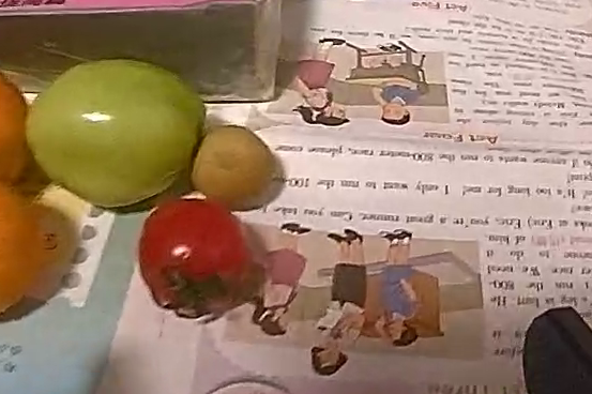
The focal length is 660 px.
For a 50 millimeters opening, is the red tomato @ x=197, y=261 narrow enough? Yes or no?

yes

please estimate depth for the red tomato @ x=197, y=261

15.3 centimeters or so.

